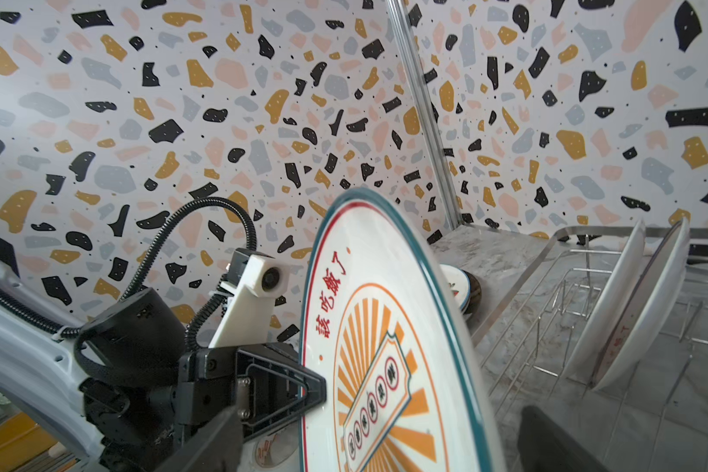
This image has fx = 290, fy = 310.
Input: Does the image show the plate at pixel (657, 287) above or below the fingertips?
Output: above
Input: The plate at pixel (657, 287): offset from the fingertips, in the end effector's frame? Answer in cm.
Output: right by 21.9 cm; down by 3.6 cm; forward by 12.9 cm
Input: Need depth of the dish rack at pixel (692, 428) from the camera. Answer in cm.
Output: 28.0 cm
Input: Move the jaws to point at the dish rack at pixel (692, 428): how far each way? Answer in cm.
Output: right by 30.2 cm; down by 17.7 cm
